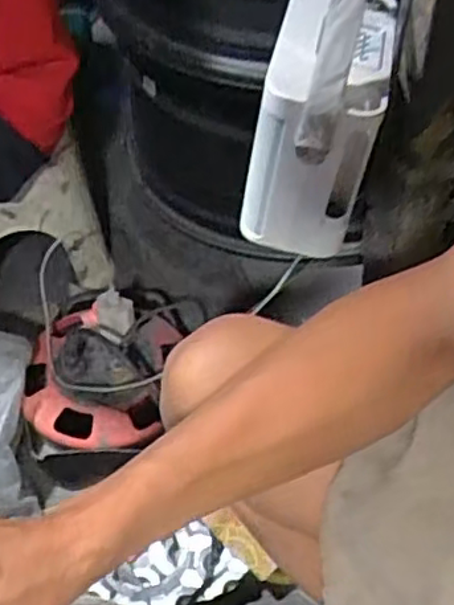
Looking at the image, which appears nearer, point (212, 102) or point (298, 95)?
point (298, 95)

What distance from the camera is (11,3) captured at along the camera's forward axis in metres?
1.049

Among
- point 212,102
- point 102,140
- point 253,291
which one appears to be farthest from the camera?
point 102,140

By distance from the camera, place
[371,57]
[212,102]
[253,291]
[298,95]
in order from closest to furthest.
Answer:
[298,95]
[371,57]
[212,102]
[253,291]

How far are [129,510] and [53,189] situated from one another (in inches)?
24.11

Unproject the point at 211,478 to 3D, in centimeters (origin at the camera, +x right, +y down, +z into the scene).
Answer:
(-0.8, 9.4, 39.3)

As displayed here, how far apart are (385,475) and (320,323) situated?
4.26 inches

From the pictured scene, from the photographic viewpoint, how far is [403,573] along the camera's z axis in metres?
0.481

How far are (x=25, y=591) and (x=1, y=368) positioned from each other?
49.5 centimetres

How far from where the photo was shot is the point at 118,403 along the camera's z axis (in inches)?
32.06

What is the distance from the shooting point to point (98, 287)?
1.034 meters

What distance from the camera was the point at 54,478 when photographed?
33.12 inches

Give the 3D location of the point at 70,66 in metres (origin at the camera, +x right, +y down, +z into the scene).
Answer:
(-0.169, -0.255, 0.831)

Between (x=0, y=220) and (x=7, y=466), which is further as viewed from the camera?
(x=0, y=220)

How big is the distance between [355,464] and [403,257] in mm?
339

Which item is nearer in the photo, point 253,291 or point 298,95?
point 298,95

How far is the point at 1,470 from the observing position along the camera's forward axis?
791 mm

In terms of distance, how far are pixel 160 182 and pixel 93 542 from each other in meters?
0.818

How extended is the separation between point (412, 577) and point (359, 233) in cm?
34.1

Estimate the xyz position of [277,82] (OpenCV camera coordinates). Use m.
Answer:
(0.039, -0.167, 0.579)

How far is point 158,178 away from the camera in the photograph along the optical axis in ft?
3.702

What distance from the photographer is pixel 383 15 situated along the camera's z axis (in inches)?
26.01

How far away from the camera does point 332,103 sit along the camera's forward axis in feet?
1.854
